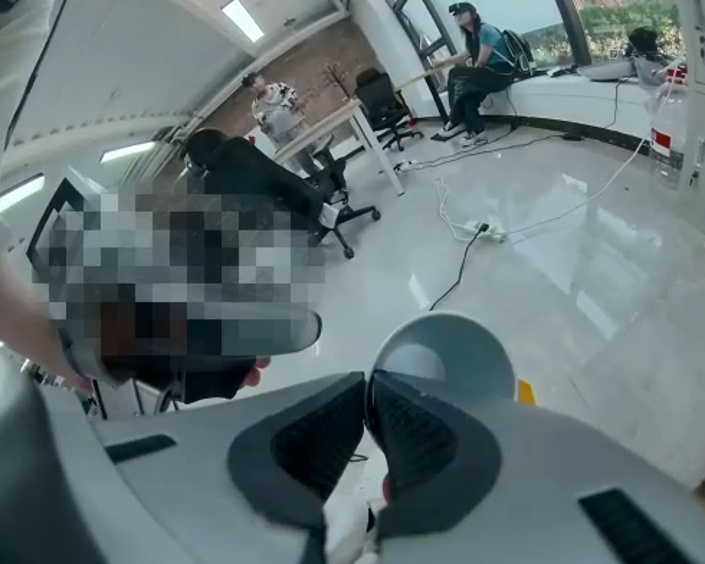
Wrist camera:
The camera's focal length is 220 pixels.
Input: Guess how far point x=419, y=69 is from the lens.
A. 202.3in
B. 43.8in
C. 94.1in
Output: C.
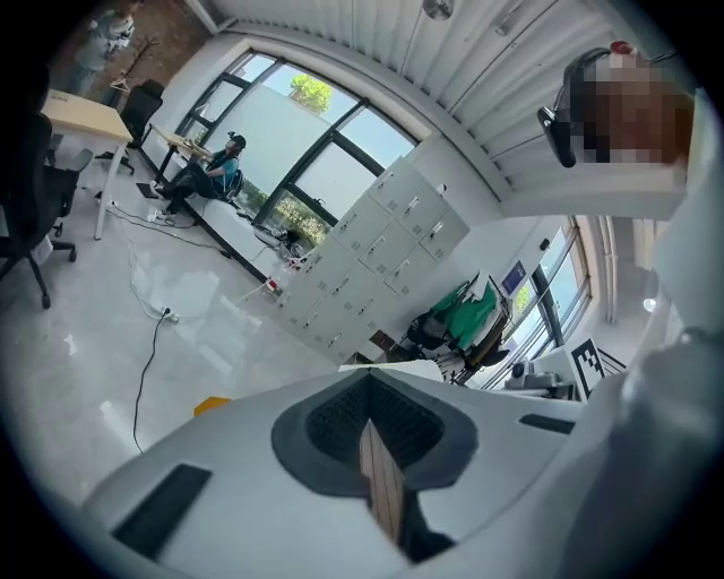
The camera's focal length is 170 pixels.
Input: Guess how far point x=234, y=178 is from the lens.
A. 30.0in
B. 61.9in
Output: B.
